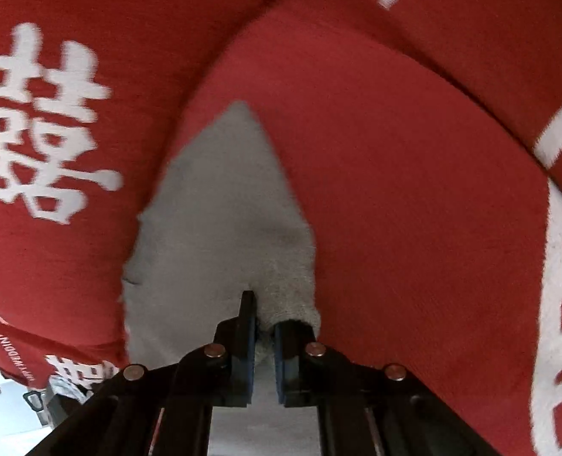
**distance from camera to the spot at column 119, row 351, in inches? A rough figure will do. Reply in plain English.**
Along the camera's viewing axis, the spot at column 119, row 351 is 23 in out.

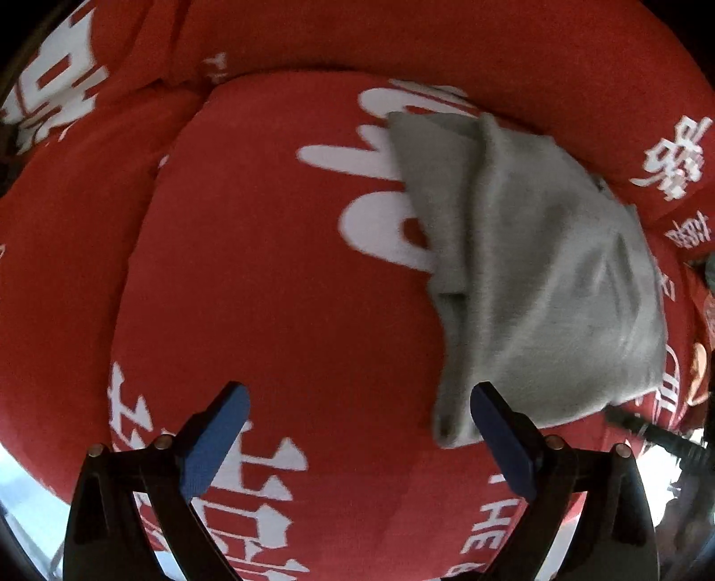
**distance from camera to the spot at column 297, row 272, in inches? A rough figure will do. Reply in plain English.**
Along the camera's viewing axis, the spot at column 297, row 272 is 6 in out.

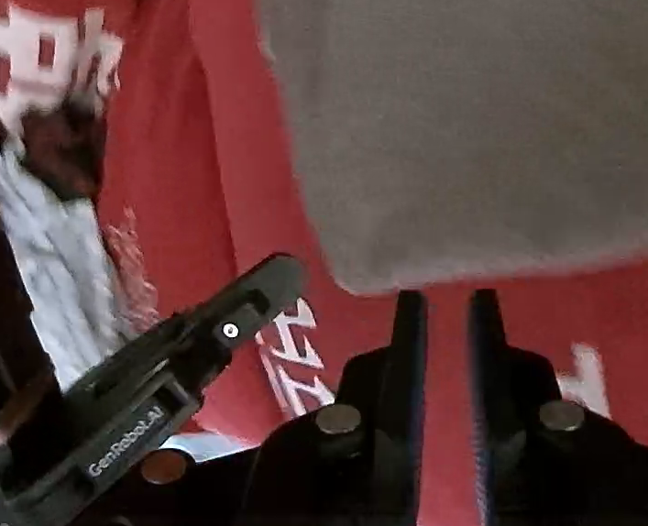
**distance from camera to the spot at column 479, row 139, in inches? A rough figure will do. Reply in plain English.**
Along the camera's viewing axis, the spot at column 479, row 139 is 6 in out.

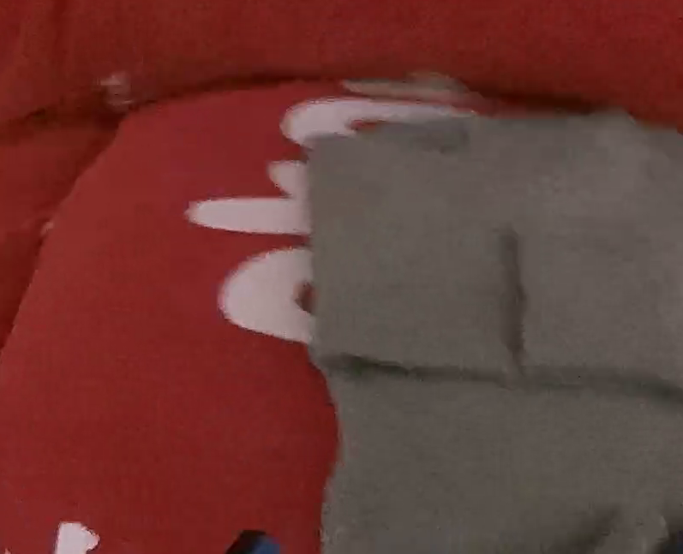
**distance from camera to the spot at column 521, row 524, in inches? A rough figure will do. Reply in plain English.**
Along the camera's viewing axis, the spot at column 521, row 524 is 7 in out.

